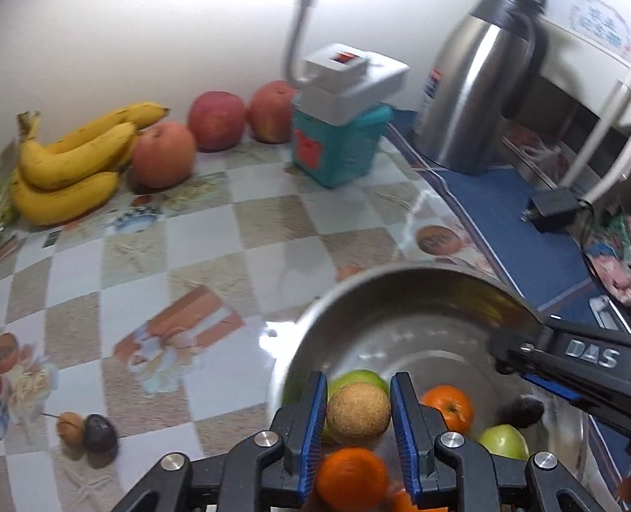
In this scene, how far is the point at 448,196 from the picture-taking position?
1.106 ft

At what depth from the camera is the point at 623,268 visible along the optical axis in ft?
0.902

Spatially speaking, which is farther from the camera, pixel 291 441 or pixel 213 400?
pixel 213 400

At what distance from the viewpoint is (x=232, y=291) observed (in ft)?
0.752

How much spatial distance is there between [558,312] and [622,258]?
220mm

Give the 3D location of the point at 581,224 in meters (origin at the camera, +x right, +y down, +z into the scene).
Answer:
(0.393, -0.064, 0.341)

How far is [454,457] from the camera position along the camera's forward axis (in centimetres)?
6.0

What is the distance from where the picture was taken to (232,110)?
1.065ft

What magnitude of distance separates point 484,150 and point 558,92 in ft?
1.415

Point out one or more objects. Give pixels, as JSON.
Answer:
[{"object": "tan round fruit", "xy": [358, 413]}]

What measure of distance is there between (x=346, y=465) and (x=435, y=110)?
393 mm

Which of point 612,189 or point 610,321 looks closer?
point 610,321

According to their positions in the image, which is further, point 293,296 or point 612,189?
point 612,189

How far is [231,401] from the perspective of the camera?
0.588ft

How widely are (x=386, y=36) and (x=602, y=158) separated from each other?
0.585m

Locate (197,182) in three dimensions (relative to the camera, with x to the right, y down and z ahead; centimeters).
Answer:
(-12.5, -7.9, 30.8)

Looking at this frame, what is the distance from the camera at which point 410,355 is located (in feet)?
0.687

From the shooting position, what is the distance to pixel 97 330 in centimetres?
19.7
